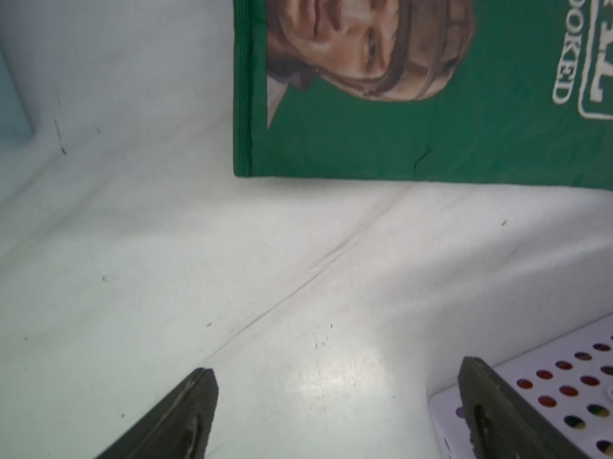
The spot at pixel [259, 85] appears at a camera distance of 12.7 cm.
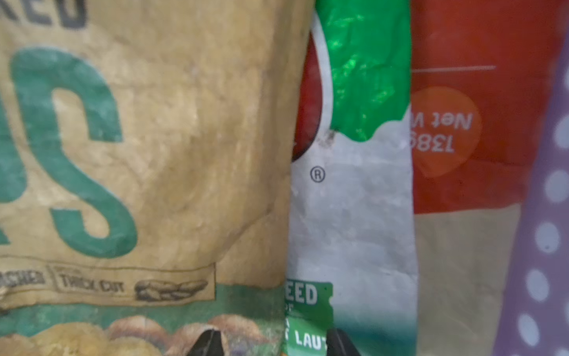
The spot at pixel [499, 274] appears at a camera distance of 9.1 cm.
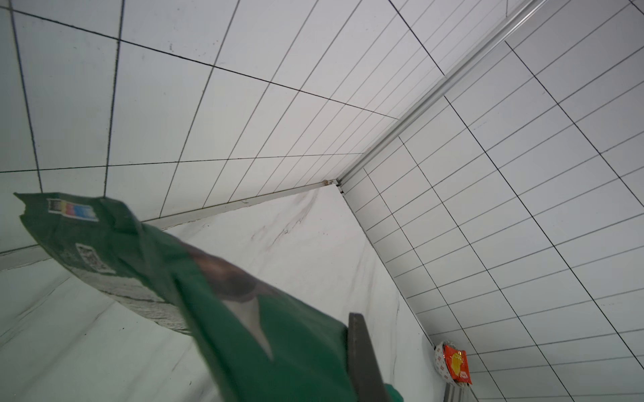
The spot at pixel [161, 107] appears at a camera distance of 23.2 cm.
